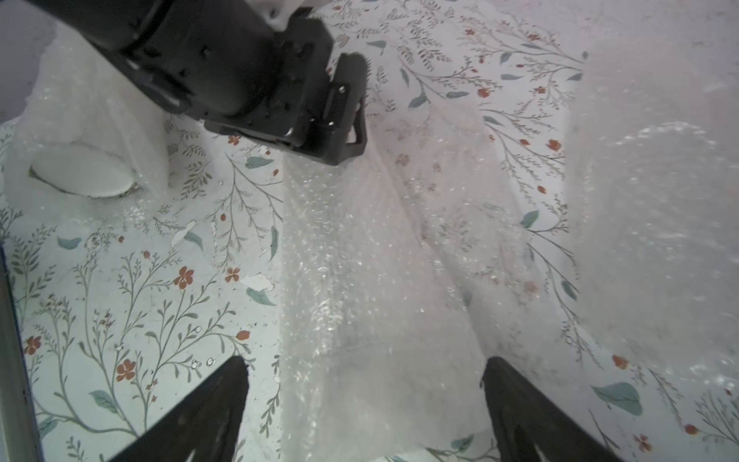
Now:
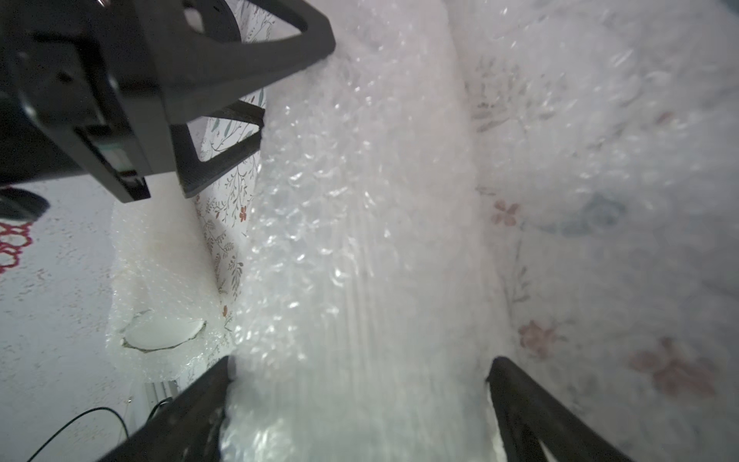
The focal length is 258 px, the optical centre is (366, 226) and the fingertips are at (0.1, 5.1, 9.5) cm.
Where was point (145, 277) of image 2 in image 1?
[114, 116]
